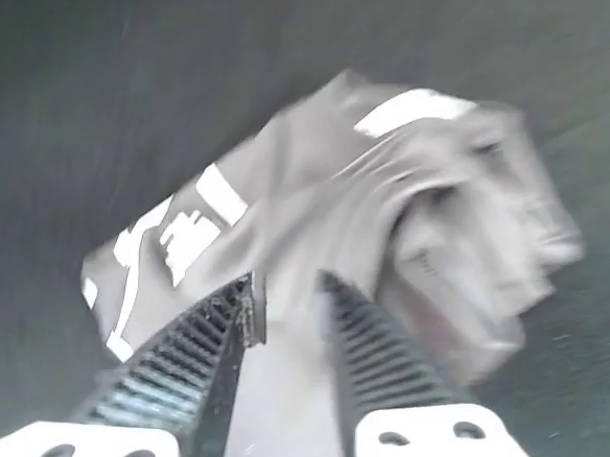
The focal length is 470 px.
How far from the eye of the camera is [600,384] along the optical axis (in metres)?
0.218

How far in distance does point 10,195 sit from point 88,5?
3.70 inches

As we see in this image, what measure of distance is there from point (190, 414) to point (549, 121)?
192 millimetres

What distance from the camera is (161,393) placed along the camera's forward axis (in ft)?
0.284

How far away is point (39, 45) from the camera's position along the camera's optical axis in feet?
0.702

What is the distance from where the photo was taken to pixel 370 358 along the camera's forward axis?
95 millimetres

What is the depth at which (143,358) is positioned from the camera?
0.094 m

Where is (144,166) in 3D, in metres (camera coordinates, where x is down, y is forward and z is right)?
(-0.029, 0.219, -0.074)

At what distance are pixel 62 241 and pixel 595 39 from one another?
253 mm

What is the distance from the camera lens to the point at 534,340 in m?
0.218

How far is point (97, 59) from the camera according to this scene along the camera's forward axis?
0.701 ft

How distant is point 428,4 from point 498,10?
0.098 ft

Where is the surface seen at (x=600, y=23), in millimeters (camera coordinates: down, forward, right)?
(-87, 202, 126)

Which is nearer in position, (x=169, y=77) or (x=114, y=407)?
(x=114, y=407)

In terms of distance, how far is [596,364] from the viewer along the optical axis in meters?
0.217

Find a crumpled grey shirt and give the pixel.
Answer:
(397, 206)
